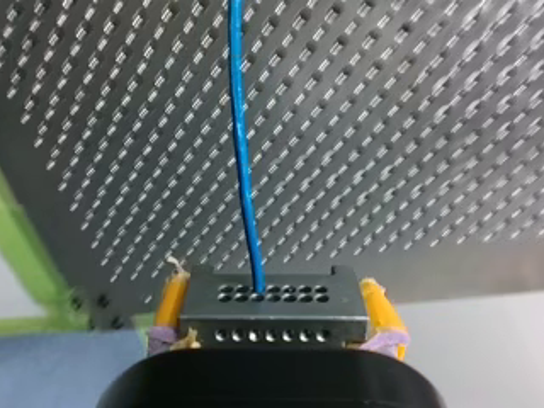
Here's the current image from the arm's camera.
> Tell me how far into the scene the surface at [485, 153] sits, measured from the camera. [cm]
approx. 35.8 centimeters
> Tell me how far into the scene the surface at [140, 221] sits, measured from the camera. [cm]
approx. 41.8 centimeters
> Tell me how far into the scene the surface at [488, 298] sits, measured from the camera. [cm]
approx. 43.3 centimeters
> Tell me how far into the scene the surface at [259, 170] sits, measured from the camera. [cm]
approx. 38.2 centimeters
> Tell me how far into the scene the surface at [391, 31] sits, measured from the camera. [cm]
approx. 31.2 centimeters
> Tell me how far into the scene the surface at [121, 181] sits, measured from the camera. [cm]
approx. 39.7 centimeters
